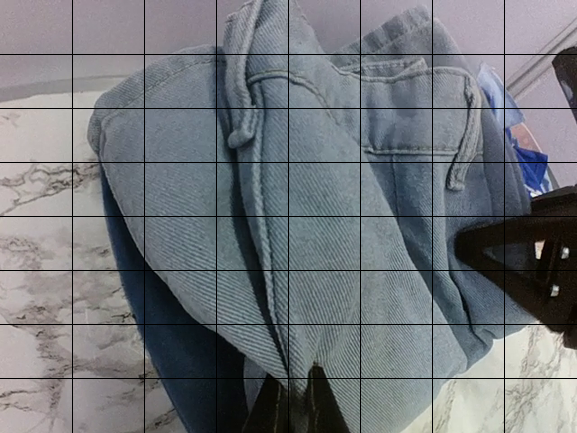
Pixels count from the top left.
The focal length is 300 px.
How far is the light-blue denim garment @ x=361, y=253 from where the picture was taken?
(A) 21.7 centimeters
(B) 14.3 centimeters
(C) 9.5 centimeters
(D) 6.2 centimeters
(C)
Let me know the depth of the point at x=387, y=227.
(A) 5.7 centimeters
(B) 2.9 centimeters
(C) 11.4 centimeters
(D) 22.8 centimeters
(C)
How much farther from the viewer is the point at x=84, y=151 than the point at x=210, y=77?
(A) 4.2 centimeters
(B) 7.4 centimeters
(A)
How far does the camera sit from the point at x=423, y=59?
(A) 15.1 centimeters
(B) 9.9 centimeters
(A)
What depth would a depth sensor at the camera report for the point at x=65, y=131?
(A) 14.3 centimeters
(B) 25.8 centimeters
(A)
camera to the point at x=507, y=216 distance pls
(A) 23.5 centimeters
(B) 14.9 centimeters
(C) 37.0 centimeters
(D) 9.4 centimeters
(B)
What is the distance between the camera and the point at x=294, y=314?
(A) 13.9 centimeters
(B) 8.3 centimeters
(B)
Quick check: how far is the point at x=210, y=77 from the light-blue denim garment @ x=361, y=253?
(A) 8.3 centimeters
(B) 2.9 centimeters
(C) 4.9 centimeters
(A)
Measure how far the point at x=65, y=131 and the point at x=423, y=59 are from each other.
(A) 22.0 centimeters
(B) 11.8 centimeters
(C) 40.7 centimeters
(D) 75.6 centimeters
(A)
